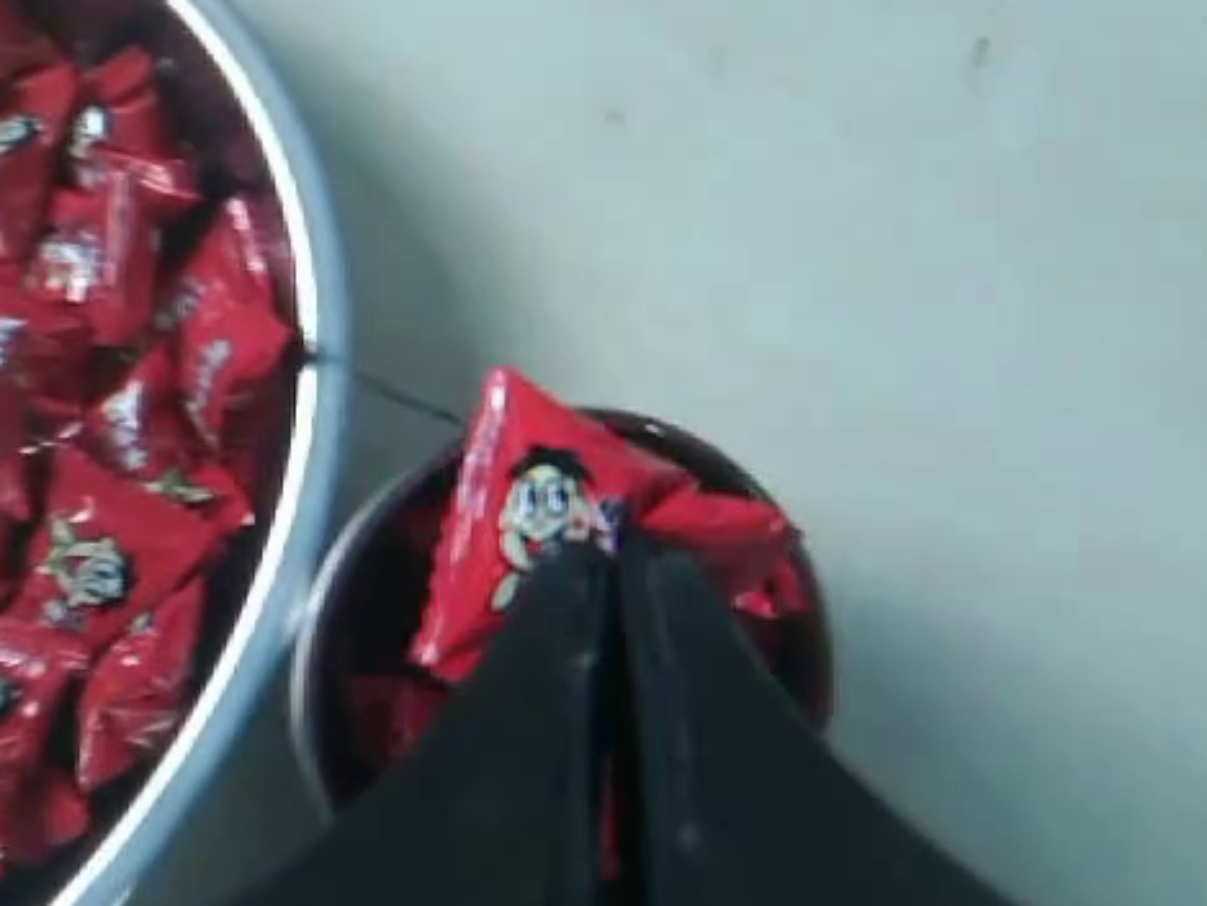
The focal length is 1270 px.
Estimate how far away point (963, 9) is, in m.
0.286
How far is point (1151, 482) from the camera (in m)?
0.251
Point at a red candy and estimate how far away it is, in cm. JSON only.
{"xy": [114, 549], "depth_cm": 21.0}
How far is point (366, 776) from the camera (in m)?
0.153
